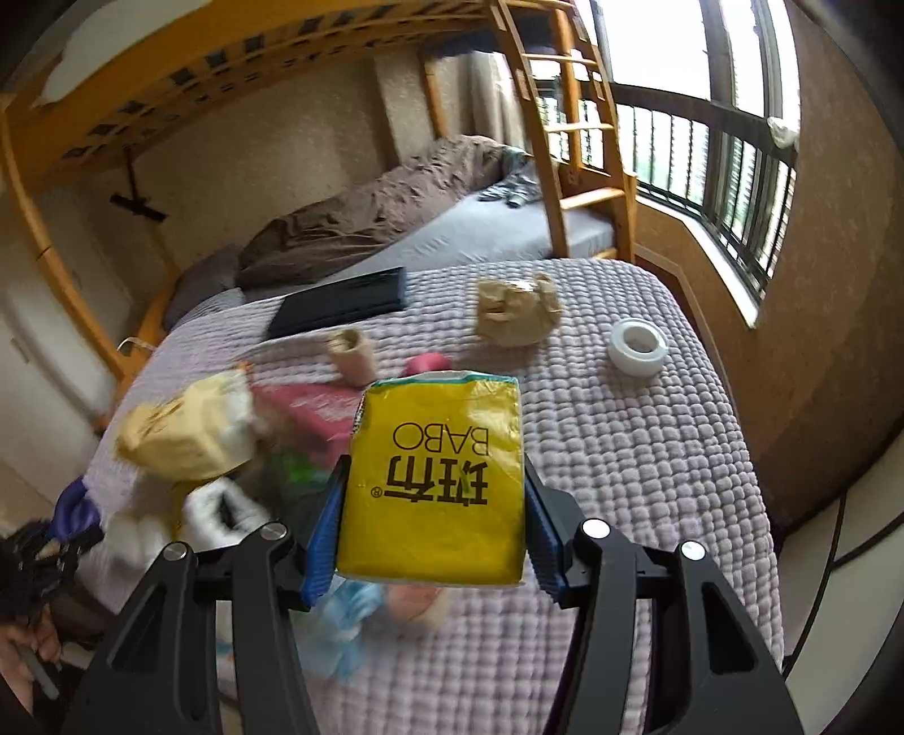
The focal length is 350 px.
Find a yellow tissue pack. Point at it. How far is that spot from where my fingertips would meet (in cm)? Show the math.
Where the fingertips would meet: at (438, 476), depth: about 12.9 cm
Yellow tissue pack: at (435, 481), depth: about 9.8 cm
Ahead = object depth - fingertip depth = 9.8 - 12.9 = -3.1 cm
Right of the fingertips: about -0.1 cm
Down from the fingertips: about -0.8 cm
Total distance = sqrt(ahead^2 + right^2 + down^2) = sqrt((-3.1)^2 + (-0.1)^2 + (-0.8)^2) = 3.2 cm
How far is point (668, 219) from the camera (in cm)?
138.1
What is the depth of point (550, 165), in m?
0.905
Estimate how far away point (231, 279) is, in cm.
143.8
